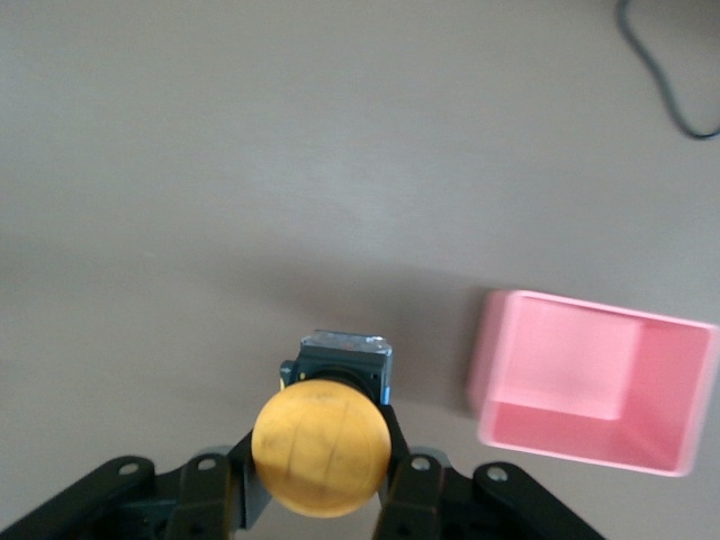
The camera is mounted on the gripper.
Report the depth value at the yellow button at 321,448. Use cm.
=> about 11.6 cm
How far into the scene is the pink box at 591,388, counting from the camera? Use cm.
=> about 36.3 cm
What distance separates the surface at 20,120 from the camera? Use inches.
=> about 13.4 in
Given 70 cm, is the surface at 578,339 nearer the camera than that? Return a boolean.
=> true
